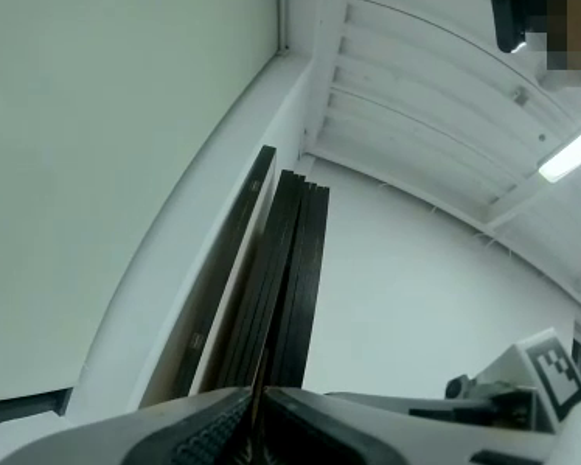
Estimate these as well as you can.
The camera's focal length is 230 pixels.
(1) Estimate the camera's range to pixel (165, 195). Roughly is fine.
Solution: 82 cm or so.
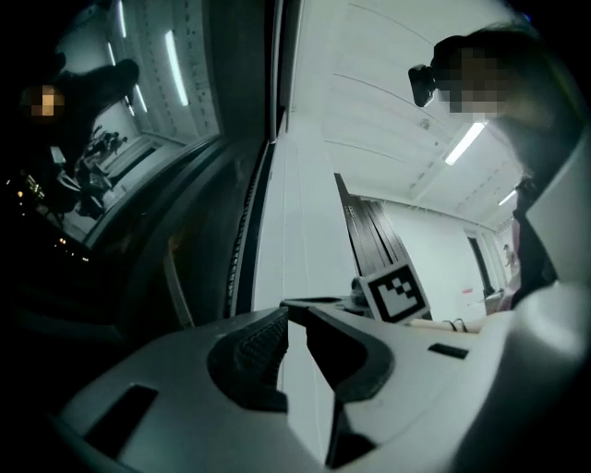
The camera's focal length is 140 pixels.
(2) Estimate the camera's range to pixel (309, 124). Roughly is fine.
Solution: 79 cm or so.
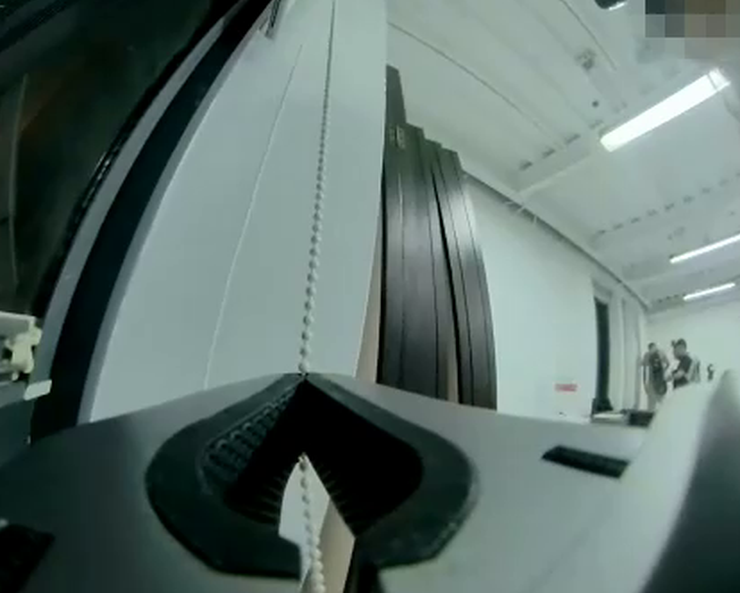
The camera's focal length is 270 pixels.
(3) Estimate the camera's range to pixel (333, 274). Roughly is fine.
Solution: 30 cm or so.
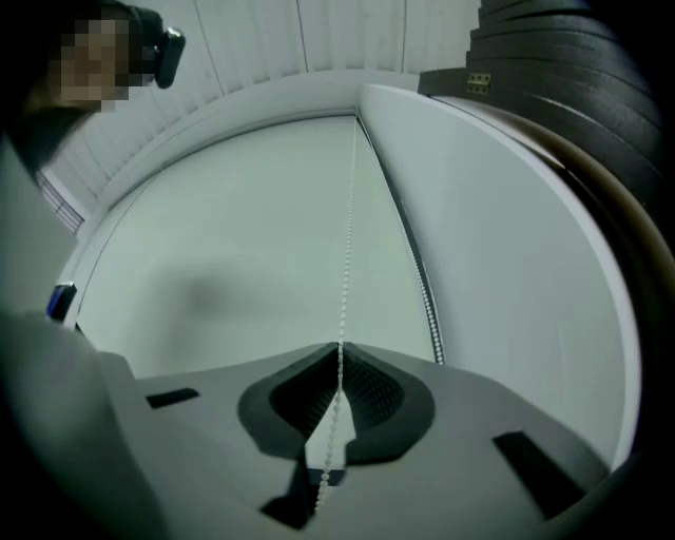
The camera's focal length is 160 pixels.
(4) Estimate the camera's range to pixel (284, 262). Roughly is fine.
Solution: 28 cm or so.
